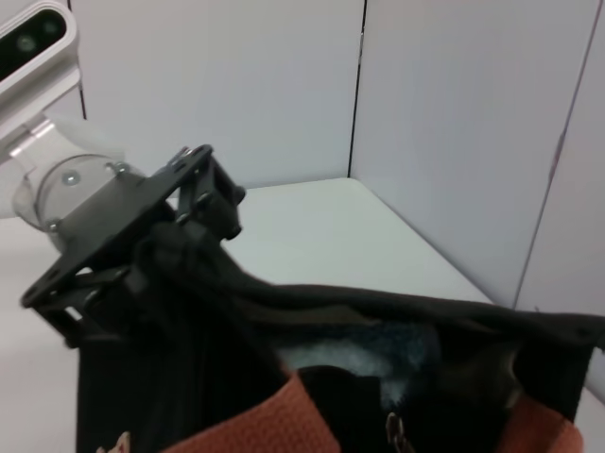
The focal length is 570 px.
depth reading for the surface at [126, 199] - 24 cm
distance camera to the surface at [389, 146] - 82 cm
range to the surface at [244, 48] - 79 cm
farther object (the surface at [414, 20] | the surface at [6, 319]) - the surface at [414, 20]
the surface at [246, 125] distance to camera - 84 cm
